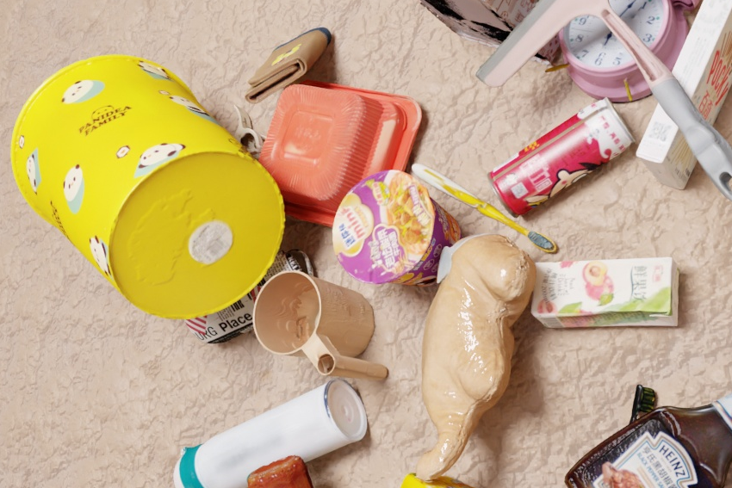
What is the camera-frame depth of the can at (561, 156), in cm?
74.6
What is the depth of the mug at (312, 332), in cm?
80.3
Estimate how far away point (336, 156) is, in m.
0.83
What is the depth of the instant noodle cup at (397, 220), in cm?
78.5
